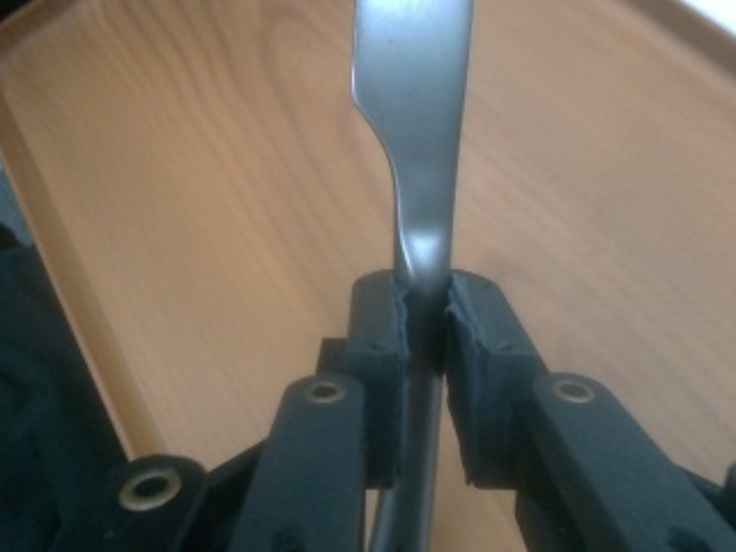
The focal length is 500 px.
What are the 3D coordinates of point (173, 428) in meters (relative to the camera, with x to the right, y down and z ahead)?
(-0.072, 0.057, 0.187)

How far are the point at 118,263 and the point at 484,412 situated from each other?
0.627 feet

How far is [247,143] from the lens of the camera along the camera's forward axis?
0.731ft

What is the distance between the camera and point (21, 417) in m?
0.237

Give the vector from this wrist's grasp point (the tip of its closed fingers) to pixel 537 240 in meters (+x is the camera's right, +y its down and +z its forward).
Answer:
(0.051, -0.020, 0.070)

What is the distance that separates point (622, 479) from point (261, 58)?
0.237m

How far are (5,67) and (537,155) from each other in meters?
0.281

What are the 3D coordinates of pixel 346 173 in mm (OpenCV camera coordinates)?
(-9, -43, 208)

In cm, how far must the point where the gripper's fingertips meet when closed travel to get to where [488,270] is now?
7.8

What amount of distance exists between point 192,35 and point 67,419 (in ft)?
0.638

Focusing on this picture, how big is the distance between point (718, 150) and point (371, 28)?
0.528 feet

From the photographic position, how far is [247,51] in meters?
0.241

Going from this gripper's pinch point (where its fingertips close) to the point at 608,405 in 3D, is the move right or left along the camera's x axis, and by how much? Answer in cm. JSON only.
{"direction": "right", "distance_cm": 2.0}

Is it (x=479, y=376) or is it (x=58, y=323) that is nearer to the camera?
(x=479, y=376)

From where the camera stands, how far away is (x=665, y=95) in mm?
191

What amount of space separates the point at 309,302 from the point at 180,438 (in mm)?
69

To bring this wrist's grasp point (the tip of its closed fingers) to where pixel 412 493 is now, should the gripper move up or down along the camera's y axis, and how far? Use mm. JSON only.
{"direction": "down", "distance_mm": 34}

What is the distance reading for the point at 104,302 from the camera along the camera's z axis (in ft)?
0.691

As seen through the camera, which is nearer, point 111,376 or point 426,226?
point 426,226

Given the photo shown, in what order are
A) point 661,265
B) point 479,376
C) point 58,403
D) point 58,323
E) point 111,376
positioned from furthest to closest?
point 58,323, point 58,403, point 111,376, point 661,265, point 479,376

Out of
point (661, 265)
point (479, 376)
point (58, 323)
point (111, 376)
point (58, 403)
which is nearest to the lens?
point (479, 376)

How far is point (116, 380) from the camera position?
0.641ft

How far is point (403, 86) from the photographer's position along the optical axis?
8.4cm

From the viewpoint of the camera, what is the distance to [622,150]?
0.613 ft

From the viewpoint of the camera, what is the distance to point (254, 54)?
0.786ft

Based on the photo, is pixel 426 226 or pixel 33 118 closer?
pixel 426 226

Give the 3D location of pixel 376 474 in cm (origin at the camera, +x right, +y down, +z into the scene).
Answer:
(0.1, 2.9, 7.3)
